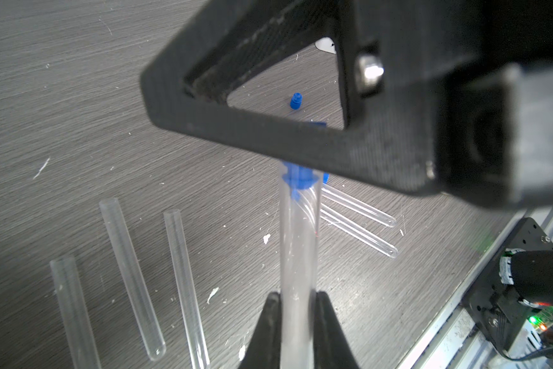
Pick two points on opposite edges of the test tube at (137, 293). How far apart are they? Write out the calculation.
Actual span ≈ 15.7 cm
Edge pixels: (106, 199), (159, 359)
Apparent span = √((159 - 106)² + (359 - 199)²) = 169 px
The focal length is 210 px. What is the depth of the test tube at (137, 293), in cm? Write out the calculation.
Distance from the camera = focal length × actual span / apparent span = 210 × 15.7 / 169 = 19.5 cm
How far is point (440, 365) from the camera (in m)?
0.252
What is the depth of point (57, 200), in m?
0.215
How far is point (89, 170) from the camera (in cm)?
23.0
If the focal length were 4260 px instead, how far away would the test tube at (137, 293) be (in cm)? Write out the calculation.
Distance from the camera = focal length × actual span / apparent span = 4260 × 15.7 / 169 = 395.8 cm
